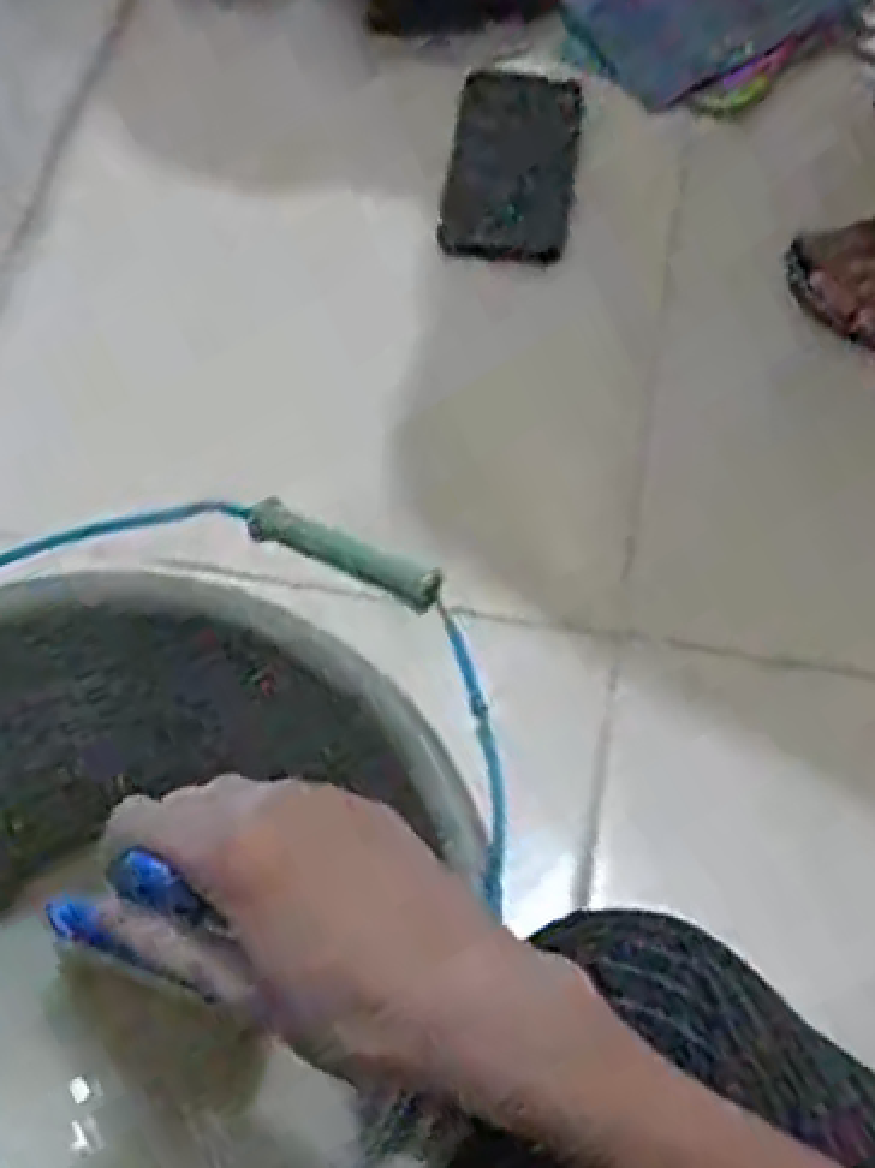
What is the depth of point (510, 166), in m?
0.865
